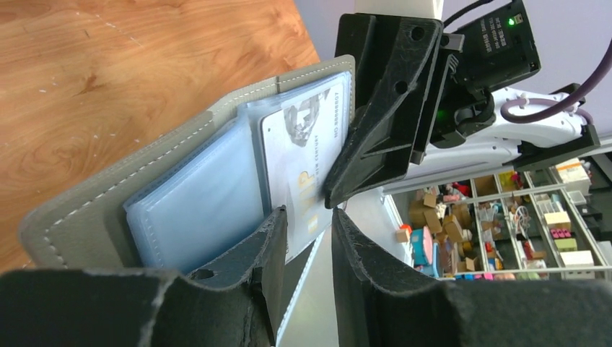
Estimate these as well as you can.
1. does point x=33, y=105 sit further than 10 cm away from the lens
yes
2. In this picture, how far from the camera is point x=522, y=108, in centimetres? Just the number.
36.2
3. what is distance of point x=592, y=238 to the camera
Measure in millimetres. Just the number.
3638
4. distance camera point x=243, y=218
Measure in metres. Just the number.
0.126
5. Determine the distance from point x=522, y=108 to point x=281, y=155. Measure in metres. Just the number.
0.354
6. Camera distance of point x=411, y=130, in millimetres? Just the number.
205
